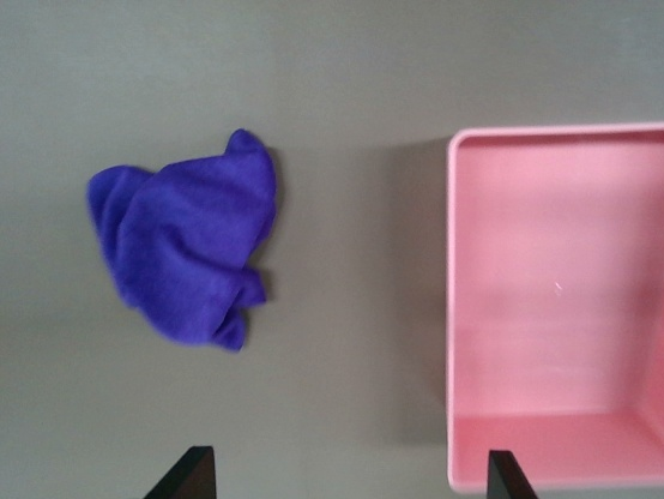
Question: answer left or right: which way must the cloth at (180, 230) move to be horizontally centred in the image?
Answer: Right.

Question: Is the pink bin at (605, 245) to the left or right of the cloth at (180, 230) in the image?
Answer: Right.

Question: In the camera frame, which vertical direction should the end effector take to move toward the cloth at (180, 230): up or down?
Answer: Up.

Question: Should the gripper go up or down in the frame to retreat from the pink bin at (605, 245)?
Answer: Down.

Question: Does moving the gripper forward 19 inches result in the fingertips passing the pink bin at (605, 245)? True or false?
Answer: True.

